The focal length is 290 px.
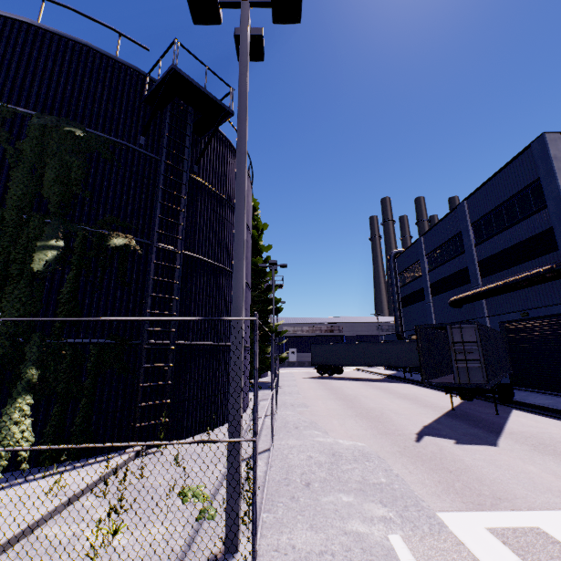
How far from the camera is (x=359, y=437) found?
961 cm

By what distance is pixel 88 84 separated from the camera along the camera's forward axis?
9044 mm

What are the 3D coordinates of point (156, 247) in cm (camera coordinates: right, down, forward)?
(-388, -103, 910)

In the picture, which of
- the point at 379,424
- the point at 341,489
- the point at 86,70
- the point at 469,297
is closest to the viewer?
the point at 341,489

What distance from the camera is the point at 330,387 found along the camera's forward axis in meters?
23.6

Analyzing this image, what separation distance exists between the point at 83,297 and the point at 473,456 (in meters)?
11.2

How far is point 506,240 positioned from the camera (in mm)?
20547

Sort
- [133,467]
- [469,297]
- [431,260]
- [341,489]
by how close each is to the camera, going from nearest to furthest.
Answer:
[341,489] < [133,467] < [469,297] < [431,260]

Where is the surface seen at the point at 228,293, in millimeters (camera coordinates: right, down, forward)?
(-2197, 525, 12289)

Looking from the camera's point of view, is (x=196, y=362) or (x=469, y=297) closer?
(x=196, y=362)

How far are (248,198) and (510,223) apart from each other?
18230mm

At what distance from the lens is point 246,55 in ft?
19.0

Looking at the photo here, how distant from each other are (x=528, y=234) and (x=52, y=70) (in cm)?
2510

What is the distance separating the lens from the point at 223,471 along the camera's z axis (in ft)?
22.0

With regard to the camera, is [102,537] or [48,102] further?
[48,102]

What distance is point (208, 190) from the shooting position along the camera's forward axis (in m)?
11.8

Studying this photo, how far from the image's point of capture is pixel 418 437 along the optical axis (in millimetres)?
9513

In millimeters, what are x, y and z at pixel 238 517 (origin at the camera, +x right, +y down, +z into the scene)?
(-560, 3141, 3911)

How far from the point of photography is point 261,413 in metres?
13.0

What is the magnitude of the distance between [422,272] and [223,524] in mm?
32786

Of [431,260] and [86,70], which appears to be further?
[431,260]

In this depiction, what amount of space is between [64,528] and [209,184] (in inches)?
419

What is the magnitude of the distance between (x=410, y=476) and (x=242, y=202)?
22.7ft
